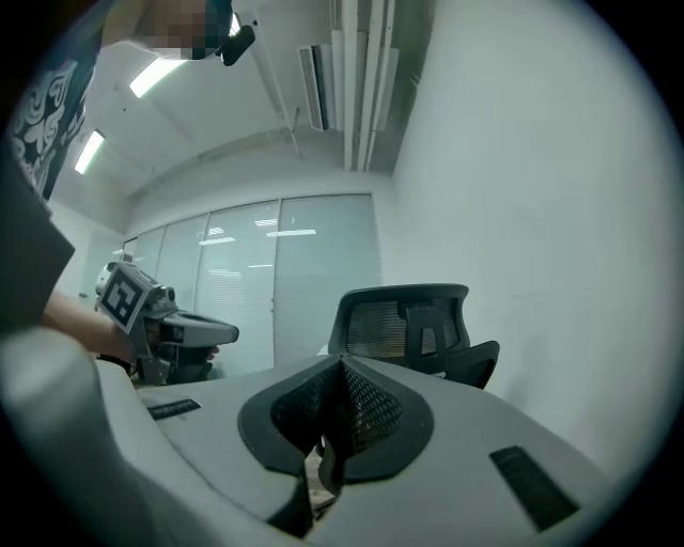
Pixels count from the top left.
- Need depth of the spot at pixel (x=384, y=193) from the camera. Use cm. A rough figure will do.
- 173 cm
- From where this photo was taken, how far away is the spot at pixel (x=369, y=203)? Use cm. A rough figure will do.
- 171 cm
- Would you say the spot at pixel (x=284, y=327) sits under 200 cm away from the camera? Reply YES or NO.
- YES
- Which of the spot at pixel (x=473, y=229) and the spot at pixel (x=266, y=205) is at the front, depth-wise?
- The spot at pixel (x=473, y=229)
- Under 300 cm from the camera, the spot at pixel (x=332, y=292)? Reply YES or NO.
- YES
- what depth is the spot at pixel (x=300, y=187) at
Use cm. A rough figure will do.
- 177 cm
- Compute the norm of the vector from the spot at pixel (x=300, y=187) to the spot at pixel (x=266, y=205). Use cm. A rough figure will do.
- 46 cm
